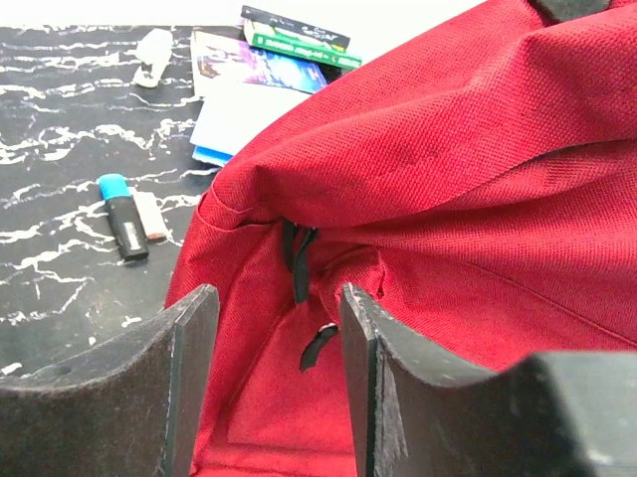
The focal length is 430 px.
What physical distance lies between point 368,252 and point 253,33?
639 millimetres

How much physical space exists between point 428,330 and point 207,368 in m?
0.103

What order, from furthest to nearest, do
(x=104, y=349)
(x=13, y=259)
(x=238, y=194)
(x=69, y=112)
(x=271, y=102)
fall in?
(x=271, y=102)
(x=69, y=112)
(x=13, y=259)
(x=238, y=194)
(x=104, y=349)

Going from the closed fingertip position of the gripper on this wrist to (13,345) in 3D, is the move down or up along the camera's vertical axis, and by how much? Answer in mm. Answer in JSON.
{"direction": "down", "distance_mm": 65}

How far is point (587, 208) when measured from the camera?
159mm

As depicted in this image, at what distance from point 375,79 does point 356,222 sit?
0.177ft

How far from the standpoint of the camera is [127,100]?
55.9 cm

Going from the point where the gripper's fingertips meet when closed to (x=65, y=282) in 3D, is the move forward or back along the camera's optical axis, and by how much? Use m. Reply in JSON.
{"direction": "forward", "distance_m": 0.225}

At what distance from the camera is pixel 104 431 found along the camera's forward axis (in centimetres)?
5.9

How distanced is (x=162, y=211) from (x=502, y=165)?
1.295 ft

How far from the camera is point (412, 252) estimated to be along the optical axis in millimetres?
180

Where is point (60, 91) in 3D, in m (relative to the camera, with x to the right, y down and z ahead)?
(-0.326, -0.185, 0.528)

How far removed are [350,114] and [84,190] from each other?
0.384 m

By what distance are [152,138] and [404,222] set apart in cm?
44.9

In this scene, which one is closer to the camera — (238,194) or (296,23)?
(238,194)

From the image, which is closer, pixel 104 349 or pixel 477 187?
pixel 104 349

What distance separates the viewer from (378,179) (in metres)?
0.144

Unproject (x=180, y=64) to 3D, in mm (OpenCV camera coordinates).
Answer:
(-213, -269, 657)

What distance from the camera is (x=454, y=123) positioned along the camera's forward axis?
0.443ft

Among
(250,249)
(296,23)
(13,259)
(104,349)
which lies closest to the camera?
(104,349)

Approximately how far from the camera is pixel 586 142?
0.141 meters

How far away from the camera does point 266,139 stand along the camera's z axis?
6.50 inches

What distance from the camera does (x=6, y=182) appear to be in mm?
418

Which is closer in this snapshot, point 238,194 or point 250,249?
point 238,194

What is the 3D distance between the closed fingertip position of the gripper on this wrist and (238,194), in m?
0.040

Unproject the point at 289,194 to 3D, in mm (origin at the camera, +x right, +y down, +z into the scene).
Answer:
(-11, -16, 158)

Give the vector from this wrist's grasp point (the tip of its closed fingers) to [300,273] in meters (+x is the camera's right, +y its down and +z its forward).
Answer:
(0.006, -0.004, 0.042)
